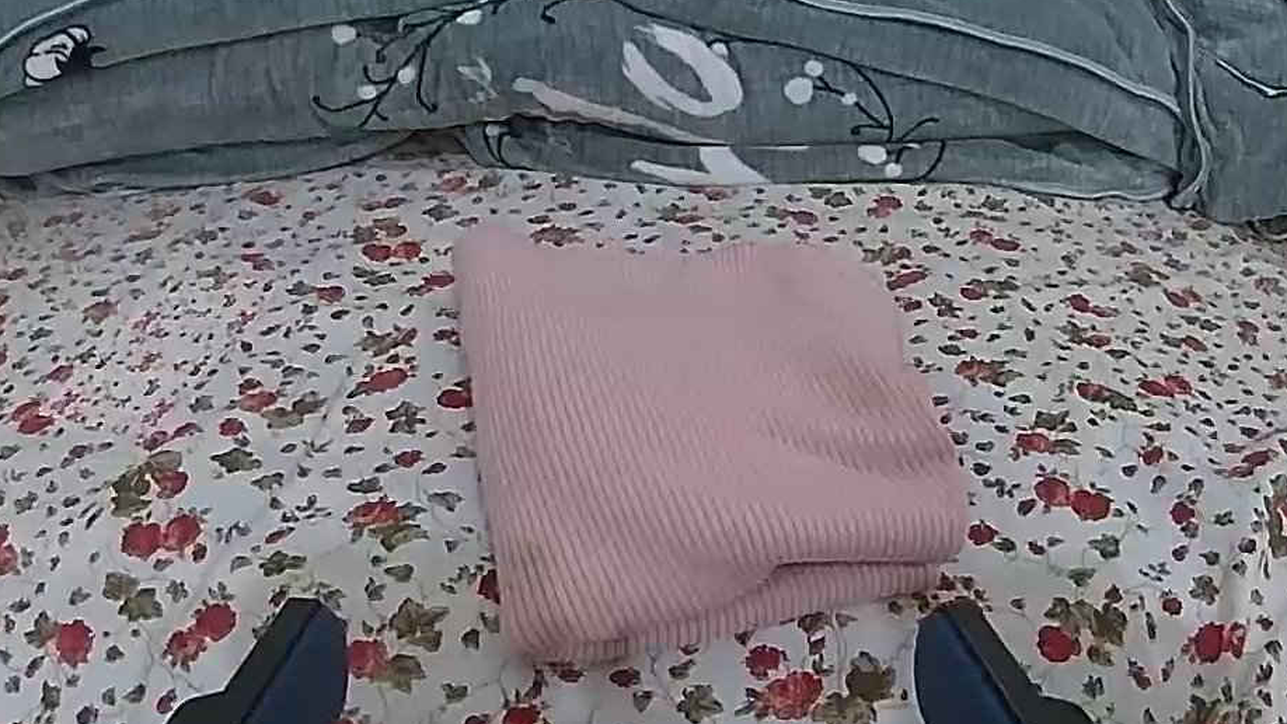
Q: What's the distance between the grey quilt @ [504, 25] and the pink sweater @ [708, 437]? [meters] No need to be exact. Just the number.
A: 0.42
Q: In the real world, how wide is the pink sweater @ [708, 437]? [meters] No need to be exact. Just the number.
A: 0.19
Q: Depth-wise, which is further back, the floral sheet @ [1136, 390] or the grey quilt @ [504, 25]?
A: grey quilt
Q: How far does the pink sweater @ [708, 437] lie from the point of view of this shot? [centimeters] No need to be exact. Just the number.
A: 34
